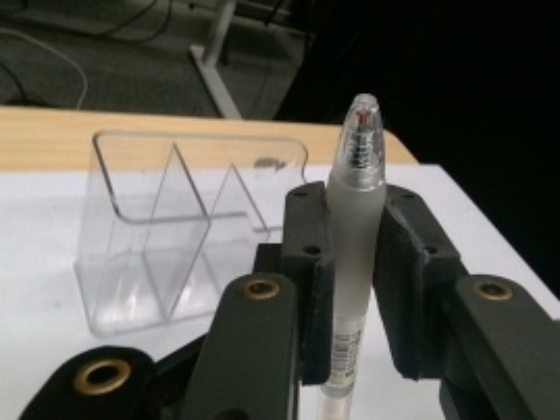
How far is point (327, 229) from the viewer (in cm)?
8.9

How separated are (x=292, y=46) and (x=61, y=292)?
7.164 feet

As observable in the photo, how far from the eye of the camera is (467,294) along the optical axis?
2.70 inches

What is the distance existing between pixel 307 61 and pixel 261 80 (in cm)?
55.5

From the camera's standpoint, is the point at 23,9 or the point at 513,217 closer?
the point at 513,217

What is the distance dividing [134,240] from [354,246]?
13.8 centimetres

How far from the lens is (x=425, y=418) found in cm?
31.0

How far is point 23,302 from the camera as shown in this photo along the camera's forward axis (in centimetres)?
26.5

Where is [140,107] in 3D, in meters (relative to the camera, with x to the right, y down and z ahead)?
(-0.430, -0.321, 1.454)

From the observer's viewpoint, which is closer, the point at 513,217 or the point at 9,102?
the point at 513,217

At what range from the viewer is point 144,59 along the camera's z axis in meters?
1.652

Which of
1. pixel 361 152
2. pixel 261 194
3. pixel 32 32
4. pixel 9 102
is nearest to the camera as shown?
pixel 361 152

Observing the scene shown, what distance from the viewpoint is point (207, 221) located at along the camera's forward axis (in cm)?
22.2

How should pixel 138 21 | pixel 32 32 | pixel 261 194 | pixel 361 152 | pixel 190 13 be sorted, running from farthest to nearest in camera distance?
1. pixel 190 13
2. pixel 138 21
3. pixel 32 32
4. pixel 261 194
5. pixel 361 152

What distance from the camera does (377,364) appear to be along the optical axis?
32.8cm

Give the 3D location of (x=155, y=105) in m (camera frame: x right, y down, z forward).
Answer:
(-0.396, -0.337, 1.493)

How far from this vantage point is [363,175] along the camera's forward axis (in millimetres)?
92

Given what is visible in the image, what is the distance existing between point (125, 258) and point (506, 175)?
3.619 ft

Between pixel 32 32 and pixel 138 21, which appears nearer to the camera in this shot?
pixel 32 32

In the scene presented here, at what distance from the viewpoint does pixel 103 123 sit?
427mm

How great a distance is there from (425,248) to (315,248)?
2.0 cm

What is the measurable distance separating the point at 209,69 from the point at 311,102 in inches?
19.75

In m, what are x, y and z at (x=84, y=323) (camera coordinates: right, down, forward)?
(-0.112, 0.066, 0.269)
